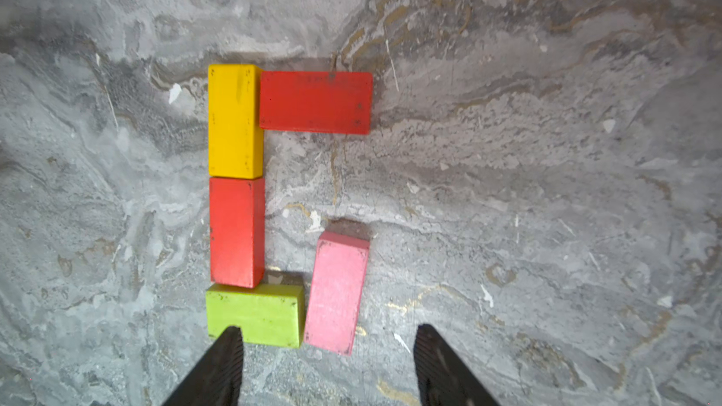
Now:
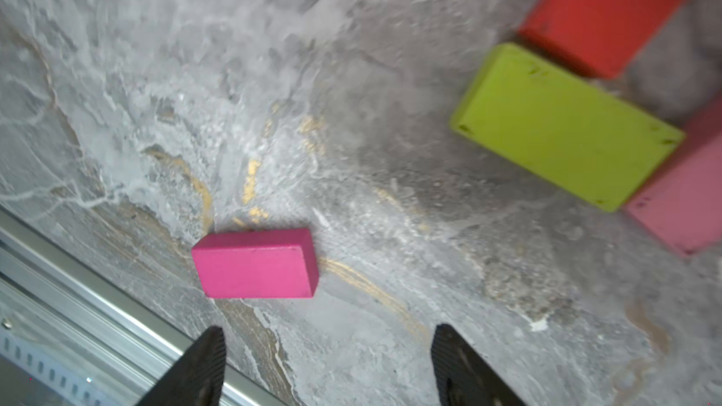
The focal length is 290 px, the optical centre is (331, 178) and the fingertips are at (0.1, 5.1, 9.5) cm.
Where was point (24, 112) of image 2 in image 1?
out of view
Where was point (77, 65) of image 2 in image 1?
[43, 372]
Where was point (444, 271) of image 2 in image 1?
out of view
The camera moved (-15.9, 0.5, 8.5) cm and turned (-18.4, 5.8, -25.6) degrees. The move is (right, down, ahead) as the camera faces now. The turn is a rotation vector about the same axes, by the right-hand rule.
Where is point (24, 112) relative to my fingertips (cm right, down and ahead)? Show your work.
Same point in image 1: out of view, so can't triangulate
Estimated depth ~ 15.8 cm
Right of the camera ~ -16.7 cm
Down from the camera ~ -3.4 cm
From the fingertips = (right, down, depth) - fingertips = (-16.7, -3.4, 15.8) - (0.1, 5.1, 9.5) = (-16.8, -8.5, 6.3) cm
Would the fingertips close on that exact spot? no
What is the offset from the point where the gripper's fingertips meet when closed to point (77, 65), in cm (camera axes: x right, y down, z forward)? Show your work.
Same point in image 1: (43, 372)
Lens distortion: small
Corrected for the turn = (43, 372) rotated by (18.4, -5.8, 25.6) degrees = (-32, 130)
Parallax in x = -32 - 77 = -109 px
Pixels from centre = -32 - 331 = -363 px
Depth = (focal length * move right - pixels from centre * move ahead) / parallax = (290 * (-15.9) - (-363) * 8.5) / (-109) = (-4611 - (-3085.5)) / (-109) = -1525.5 / (-109) = 14.0 cm
Right of the camera ~ -12.3 cm
Down from the camera ~ -5.1 cm
From the fingertips = (right, down, depth) - fingertips = (-12.3, -5.1, 14.0) - (0.1, 5.1, 9.5) = (-12.4, -10.2, 4.5) cm
Would the fingertips close on that exact spot? no
